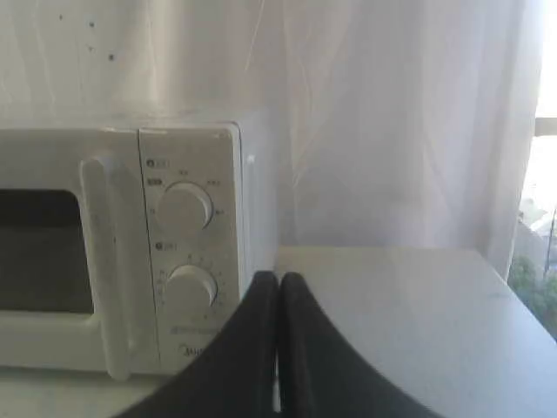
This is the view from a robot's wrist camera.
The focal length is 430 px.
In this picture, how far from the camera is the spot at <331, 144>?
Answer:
80.6 centimetres
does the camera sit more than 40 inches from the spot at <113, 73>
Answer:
no
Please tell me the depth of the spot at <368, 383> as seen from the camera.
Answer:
6.9 centimetres
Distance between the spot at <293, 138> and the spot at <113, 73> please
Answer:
36.1 centimetres
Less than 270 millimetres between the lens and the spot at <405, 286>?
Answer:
no
